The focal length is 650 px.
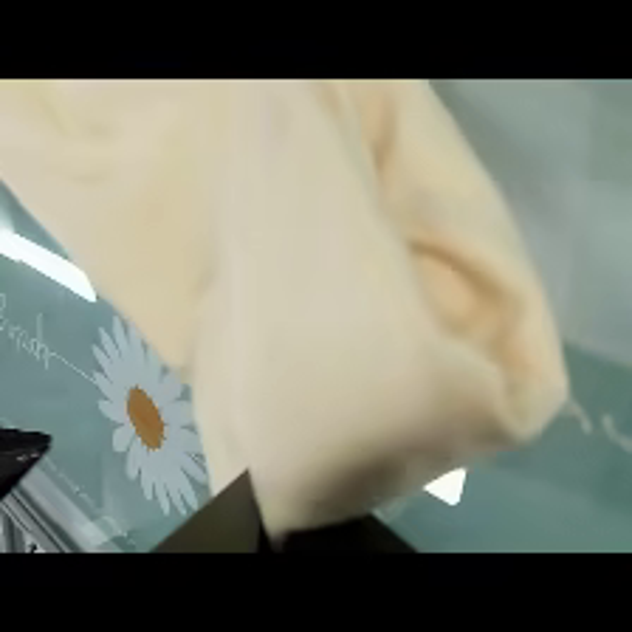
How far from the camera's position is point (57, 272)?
452 mm

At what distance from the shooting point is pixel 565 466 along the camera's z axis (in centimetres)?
20.0

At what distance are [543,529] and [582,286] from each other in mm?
84

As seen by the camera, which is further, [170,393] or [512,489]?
[170,393]

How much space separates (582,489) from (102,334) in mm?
316

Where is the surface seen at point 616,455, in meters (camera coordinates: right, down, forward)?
(0.099, 0.030, 0.187)

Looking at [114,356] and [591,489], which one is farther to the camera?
[114,356]

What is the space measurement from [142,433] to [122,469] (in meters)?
0.06

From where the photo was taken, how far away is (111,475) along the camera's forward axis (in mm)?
491

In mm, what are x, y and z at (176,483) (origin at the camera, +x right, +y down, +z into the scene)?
(-63, 85, 413)

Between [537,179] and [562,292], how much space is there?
3.2 cm

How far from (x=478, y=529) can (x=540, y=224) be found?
114 millimetres

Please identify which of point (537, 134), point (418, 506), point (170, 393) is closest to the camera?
point (537, 134)

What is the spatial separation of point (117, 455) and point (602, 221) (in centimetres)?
38.0

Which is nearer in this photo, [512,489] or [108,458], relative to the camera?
[512,489]

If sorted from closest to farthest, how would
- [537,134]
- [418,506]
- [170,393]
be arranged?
[537,134]
[418,506]
[170,393]

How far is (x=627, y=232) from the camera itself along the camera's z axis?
16.6 cm

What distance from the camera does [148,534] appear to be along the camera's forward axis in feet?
1.55

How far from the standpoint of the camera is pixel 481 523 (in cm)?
23.3

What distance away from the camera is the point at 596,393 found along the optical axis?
0.609 feet

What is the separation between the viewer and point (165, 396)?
0.39 meters

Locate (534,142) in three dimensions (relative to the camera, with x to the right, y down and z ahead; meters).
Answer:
(0.071, -0.057, 0.176)

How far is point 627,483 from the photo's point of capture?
0.19 meters
